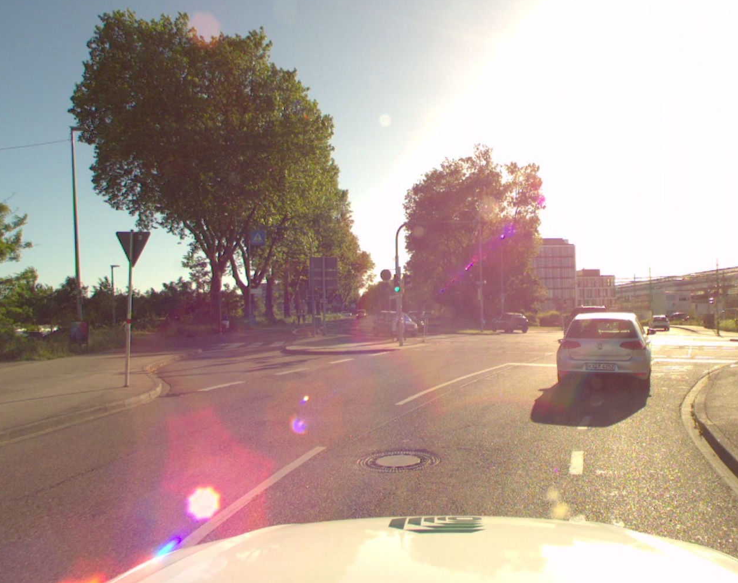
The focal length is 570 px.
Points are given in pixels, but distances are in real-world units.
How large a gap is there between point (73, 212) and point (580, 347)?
2058cm

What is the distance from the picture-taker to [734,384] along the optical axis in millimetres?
9742

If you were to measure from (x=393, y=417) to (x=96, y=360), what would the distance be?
47.2ft

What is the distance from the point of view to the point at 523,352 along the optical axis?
1917 centimetres

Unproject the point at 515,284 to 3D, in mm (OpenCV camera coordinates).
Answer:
(18092, -859, 67104)

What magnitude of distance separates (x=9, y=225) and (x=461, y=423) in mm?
20614

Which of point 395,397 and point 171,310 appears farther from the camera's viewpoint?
point 171,310

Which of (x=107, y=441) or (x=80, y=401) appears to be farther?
(x=80, y=401)

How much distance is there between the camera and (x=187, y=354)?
74.0 ft

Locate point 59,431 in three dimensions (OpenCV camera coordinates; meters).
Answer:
(-4.08, 1.87, 8.07)

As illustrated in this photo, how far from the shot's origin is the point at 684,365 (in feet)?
44.5

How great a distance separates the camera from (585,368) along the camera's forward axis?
32.8ft

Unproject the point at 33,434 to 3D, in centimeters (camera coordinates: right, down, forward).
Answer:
(-441, 189, 806)

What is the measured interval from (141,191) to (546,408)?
52485 mm

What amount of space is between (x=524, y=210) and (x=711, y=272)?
21.1 metres

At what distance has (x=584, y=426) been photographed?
6.84 m

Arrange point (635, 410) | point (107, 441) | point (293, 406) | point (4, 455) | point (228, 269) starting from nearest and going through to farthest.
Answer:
point (4, 455) → point (107, 441) → point (635, 410) → point (293, 406) → point (228, 269)

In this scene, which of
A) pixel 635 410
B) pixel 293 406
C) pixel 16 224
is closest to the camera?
pixel 635 410

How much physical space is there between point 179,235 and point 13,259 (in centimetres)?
3636

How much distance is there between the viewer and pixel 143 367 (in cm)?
1636

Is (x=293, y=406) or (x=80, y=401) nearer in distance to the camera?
(x=293, y=406)

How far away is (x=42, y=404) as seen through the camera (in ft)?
32.2

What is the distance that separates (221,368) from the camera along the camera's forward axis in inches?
652
